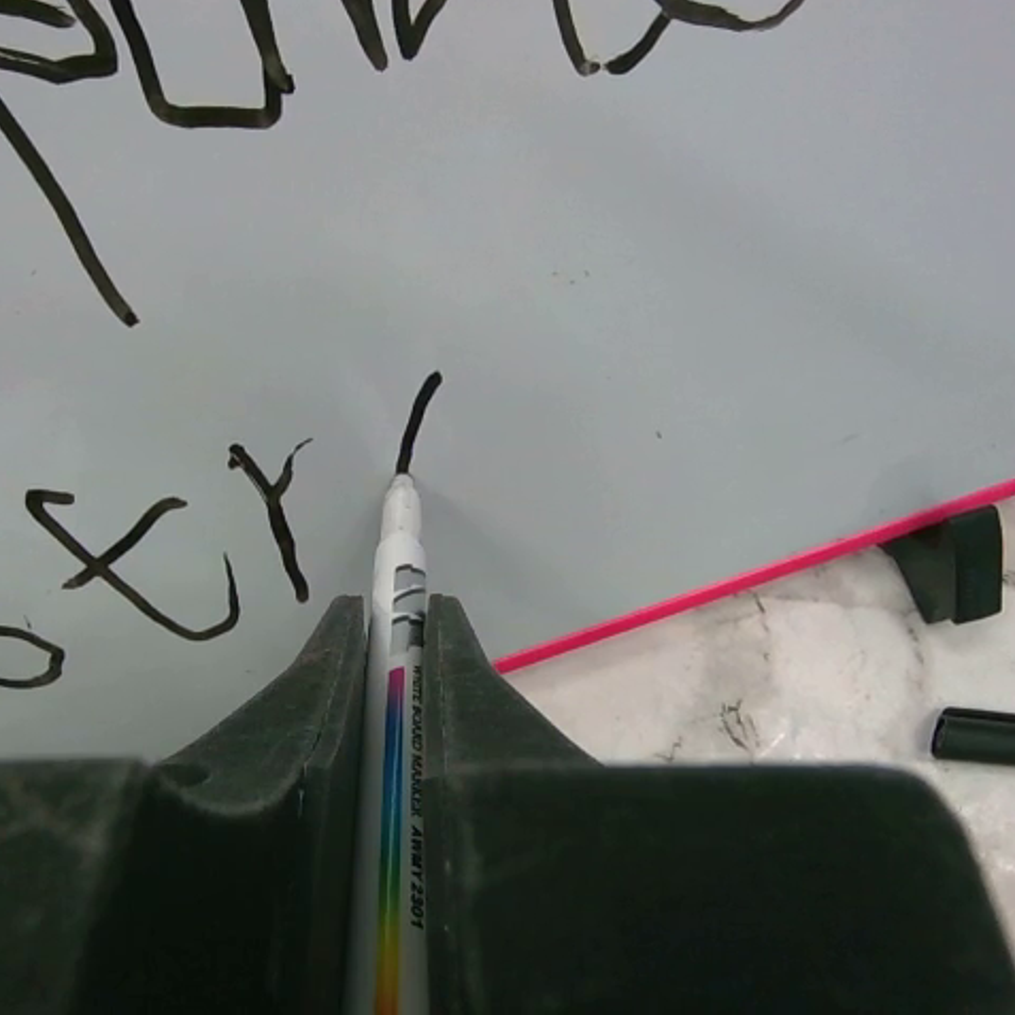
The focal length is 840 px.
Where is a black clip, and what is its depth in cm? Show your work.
Location: (950, 562)
Edge pixels: (938, 524), (970, 621)
Size in the image = √((970 - 938)² + (621 - 524)²) = 102 px
True size ≈ 2.7 cm
Distance = focal length · true size / size in the image = 840 · 2.7 / 102 = 22.2 cm
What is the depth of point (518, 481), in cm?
19.7
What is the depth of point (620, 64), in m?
0.149
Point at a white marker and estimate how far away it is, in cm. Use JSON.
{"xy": [392, 701], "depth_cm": 11.8}
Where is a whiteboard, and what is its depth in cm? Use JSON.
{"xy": [752, 296], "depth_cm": 18.0}
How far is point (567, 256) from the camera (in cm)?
16.8
